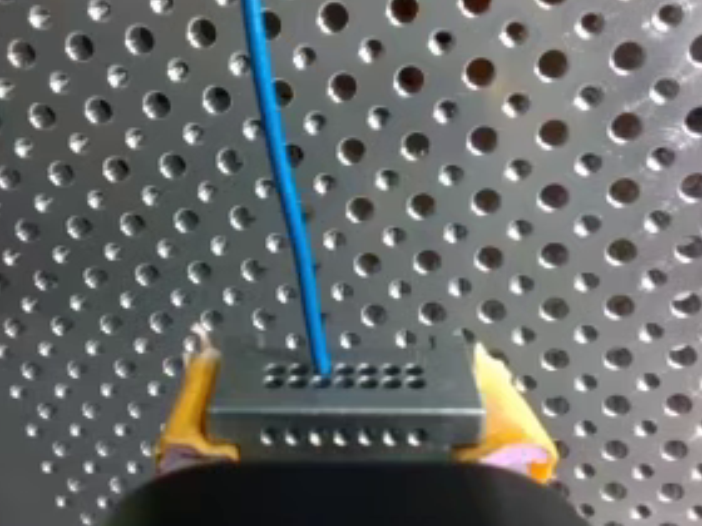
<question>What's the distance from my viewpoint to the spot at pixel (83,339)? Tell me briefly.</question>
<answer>I'd say 28.8 centimetres.</answer>
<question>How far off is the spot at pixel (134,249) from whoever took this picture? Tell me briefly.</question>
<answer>Maybe 26.5 centimetres.</answer>
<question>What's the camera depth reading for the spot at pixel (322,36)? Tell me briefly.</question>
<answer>It's roughly 22.2 centimetres from the lens.</answer>
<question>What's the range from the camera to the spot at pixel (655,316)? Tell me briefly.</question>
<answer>Close to 24.9 centimetres.</answer>
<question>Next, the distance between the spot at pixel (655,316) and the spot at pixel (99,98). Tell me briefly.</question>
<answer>My estimate is 19.4 centimetres.</answer>
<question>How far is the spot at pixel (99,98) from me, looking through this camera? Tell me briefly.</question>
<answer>It's roughly 24.2 centimetres from the lens.</answer>
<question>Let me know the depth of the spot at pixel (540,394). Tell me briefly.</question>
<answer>27.0 centimetres.</answer>
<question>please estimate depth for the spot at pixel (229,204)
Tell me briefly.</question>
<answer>Roughly 25.2 centimetres.</answer>
